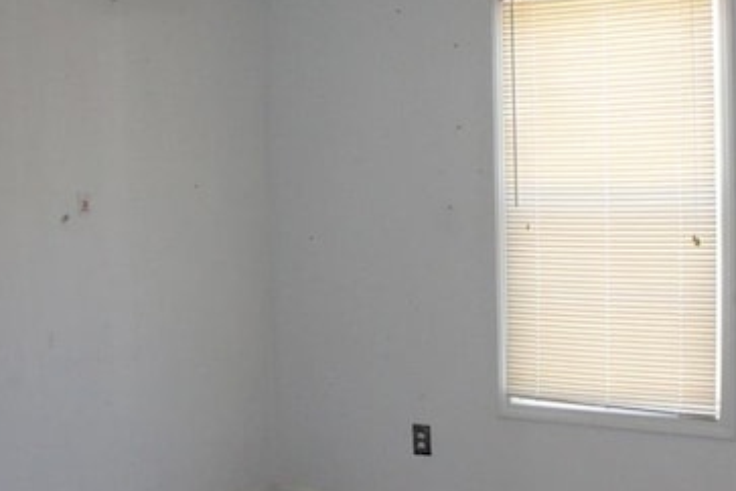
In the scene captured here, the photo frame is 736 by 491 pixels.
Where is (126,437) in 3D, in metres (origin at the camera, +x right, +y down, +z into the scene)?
(-0.92, 0.73, 4.10)

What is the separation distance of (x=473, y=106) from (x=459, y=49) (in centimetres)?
24

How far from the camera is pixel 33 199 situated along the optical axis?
373 cm

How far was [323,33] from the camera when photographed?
4.53 m

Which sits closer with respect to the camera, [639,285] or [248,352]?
[639,285]

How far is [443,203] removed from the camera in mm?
4248

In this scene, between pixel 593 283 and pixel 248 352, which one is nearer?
pixel 593 283

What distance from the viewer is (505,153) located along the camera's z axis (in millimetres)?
4111

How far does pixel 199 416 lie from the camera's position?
14.5 feet

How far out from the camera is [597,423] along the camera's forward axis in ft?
13.0

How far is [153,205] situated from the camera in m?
4.21

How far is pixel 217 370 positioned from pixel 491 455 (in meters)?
1.22

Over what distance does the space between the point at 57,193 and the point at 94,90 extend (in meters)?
0.42

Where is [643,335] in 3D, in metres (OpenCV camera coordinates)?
(1.03, 0.34, 3.85)

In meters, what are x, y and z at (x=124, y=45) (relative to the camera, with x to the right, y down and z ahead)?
(-0.92, -0.76, 4.06)

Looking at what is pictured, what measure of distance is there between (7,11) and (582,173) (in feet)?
6.95

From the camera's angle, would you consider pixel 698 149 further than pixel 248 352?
No

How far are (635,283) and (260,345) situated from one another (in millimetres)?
1739

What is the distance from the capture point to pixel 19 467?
12.2ft

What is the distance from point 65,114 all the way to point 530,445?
214 centimetres

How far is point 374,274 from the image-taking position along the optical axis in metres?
4.45
